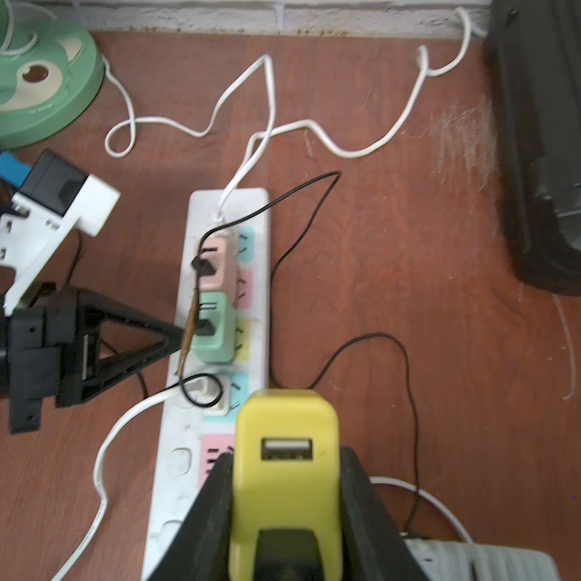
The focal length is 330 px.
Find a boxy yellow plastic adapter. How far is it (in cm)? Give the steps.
Location: (285, 531)
Edge pixels: (233, 485), (339, 485)
Apparent size = 339 − 233 = 106 px
True size ≈ 2.5 cm
Depth = focal length × true size ÷ apparent size = 330 × 2.5 ÷ 106 = 7.8 cm
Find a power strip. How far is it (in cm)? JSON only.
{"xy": [195, 436], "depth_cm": 24.0}
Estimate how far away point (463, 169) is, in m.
0.356
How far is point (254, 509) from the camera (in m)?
0.075
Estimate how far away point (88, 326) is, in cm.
21.7
